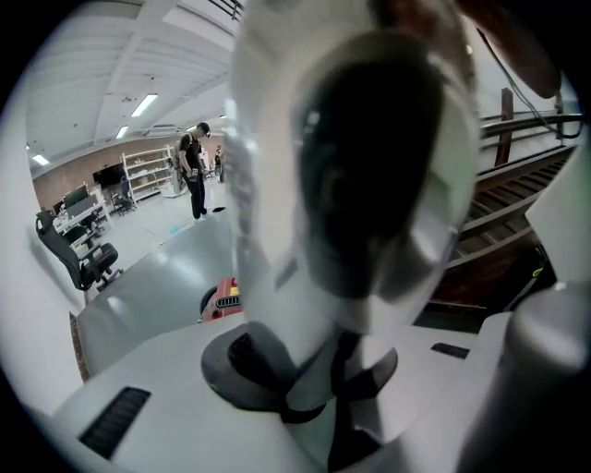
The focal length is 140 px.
(1) Which is further off, the spot at pixel (194, 236) or the spot at pixel (172, 252)? Answer in a sentence.
Solution: The spot at pixel (194, 236) sits farther back.
(2) What depth would a depth sensor at the camera report for the spot at pixel (183, 285)? Tell me briefly.
Solution: About 0.800 meters.
(3) Tell me how far into the scene the spot at pixel (185, 283) sits, measured from the camera. Answer in a sentence.
Solution: It's about 0.816 meters away.
(4) Compute the norm of the vector from the spot at pixel (172, 252) to the spot at pixel (185, 283). Answer in a sentence.
Solution: It comes to 0.479 meters.
(5) The spot at pixel (194, 291) — depth? Answer in a sentence.
Solution: It's 0.777 meters away.
(6) I wonder if the spot at pixel (174, 319) is further away from the camera than the spot at pixel (186, 139). Answer yes or no.
Solution: no
(7) Can you estimate how far the spot at pixel (194, 236) is from the spot at pixel (194, 291)? Tell me briefly.
Solution: About 0.742 meters.
